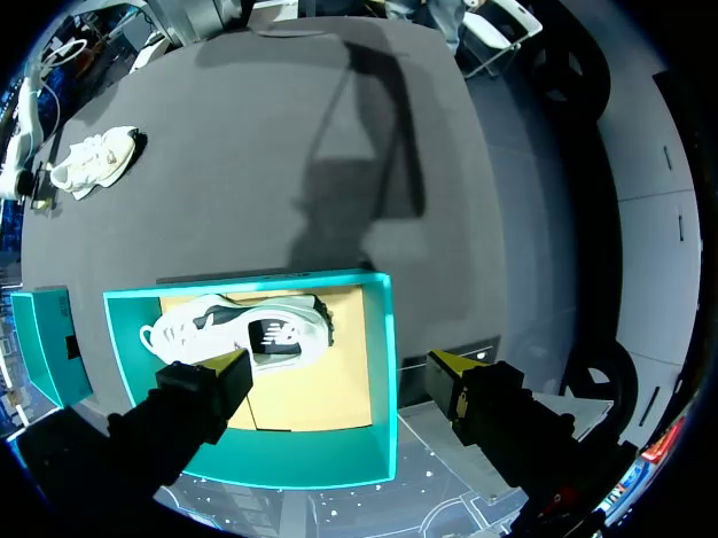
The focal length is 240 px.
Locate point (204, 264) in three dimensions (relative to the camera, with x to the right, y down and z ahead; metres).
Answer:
(-0.248, -0.007, 0.336)

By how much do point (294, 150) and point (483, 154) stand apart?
36.2cm

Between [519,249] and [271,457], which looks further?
[519,249]

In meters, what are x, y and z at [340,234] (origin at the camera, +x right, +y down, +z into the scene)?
(-0.029, -0.052, 0.367)

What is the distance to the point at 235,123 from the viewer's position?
1.097 ft

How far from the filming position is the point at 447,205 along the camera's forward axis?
39.2 centimetres

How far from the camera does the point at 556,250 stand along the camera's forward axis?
1.391m

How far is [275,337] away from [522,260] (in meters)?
1.589

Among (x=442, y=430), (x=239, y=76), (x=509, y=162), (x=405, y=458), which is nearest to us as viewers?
(x=442, y=430)

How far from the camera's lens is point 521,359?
1358 mm

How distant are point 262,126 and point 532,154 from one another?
1909 millimetres

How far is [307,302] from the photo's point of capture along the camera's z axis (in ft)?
1.072

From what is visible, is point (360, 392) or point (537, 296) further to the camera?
point (537, 296)

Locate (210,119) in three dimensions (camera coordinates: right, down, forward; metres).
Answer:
(-0.273, -0.278, 0.325)

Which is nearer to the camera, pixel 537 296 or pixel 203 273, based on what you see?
pixel 203 273

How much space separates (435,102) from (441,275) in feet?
1.126

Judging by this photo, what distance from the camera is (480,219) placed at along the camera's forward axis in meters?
0.404

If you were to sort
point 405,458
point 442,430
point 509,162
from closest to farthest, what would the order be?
point 442,430 < point 405,458 < point 509,162

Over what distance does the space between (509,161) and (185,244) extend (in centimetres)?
179.7

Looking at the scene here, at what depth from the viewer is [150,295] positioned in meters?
0.197

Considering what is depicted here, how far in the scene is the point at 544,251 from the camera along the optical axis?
1.372 metres

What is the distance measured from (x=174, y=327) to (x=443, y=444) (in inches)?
15.41

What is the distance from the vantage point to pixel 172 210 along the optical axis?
0.323 meters
